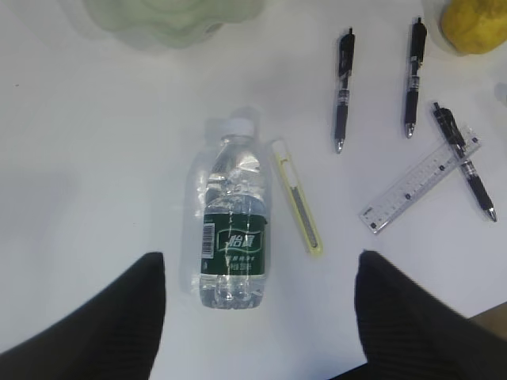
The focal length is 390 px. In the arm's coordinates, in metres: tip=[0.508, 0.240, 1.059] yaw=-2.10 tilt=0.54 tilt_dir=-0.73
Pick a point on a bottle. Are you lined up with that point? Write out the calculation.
Bottle: pixel (233, 261)
Going straight down, the gripper lands at: (227, 253)
Error right in the image ≈ 0.006 m
Error up in the image ≈ -0.006 m
Image right, in the arm's axes = (cos(yaw), sin(yaw)) = (cos(-2.10), sin(-2.10)) = (-0.505, -0.863)
Image up, in the arm's axes = (-sin(yaw), cos(yaw)) = (0.863, -0.505)
Move = error right × image right + error up × image up = 0.006 × (-0.505, -0.863) + (-0.006) × (0.863, -0.505) = (-0.008, -0.002) m
Goal = tip + move = (0.508, 0.240) + (-0.008, -0.002) = (0.500, 0.238) m
Length of the move = √((-0.008)² + (-0.002)²) = 0.008 m
Lined up (within 0.02 m)? 0.008 < 0.02, so yes
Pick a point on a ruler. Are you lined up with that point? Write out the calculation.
Ruler: pixel (381, 211)
Going straight down, the gripper lands at: (227, 253)
Error right in the image ≈ 0.169 m
Error up in the image ≈ 0.044 m
Image right, in the arm's axes = (cos(yaw), sin(yaw)) = (cos(-2.10), sin(-2.10)) = (-0.505, -0.863)
Image up, in the arm's axes = (-sin(yaw), cos(yaw)) = (0.863, -0.505)
Move = error right × image right + error up × image up = 0.169 × (-0.505, -0.863) + 0.044 × (0.863, -0.505) = (-0.047, -0.168) m
Goal = tip + move = (0.508, 0.240) + (-0.047, -0.168) = (0.461, 0.072) m
Length of the move = √((-0.047)² + (-0.168)²) = 0.174 m
Lined up (within 0.02 m)? 0.174 ≥ 0.02, so no
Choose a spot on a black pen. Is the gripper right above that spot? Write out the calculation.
Black pen: pixel (420, 32)
Going straight down, the gripper lands at: (227, 253)
Error right in the image ≈ 0.222 m
Error up in the image ≈ 0.253 m
Image right, in the arm's axes = (cos(yaw), sin(yaw)) = (cos(-2.10), sin(-2.10)) = (-0.505, -0.863)
Image up, in the arm's axes = (-sin(yaw), cos(yaw)) = (0.863, -0.505)
Move = error right × image right + error up × image up = 0.222 × (-0.505, -0.863) + 0.253 × (0.863, -0.505) = (0.106, -0.319) m
Goal = tip + move = (0.508, 0.240) + (0.106, -0.319) = (0.614, -0.079) m
Length of the move = √(0.106² + (-0.319)²) = 0.336 m
Lined up (within 0.02 m)? 0.336 ≥ 0.02, so no
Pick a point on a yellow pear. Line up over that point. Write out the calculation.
Yellow pear: pixel (474, 24)
Going straight down, the gripper lands at: (227, 253)
Error right in the image ≈ 0.259 m
Error up in the image ≈ 0.242 m
Image right, in the arm's axes = (cos(yaw), sin(yaw)) = (cos(-2.10), sin(-2.10)) = (-0.505, -0.863)
Image up, in the arm's axes = (-sin(yaw), cos(yaw)) = (0.863, -0.505)
Move = error right × image right + error up × image up = 0.259 × (-0.505, -0.863) + 0.242 × (0.863, -0.505) = (0.078, -0.346) m
Goal = tip + move = (0.508, 0.240) + (0.078, -0.346) = (0.586, -0.106) m
Length of the move = √(0.078² + (-0.346)²) = 0.355 m
Lined up already (within 0.02 m)? 0.355 ≥ 0.02, so no
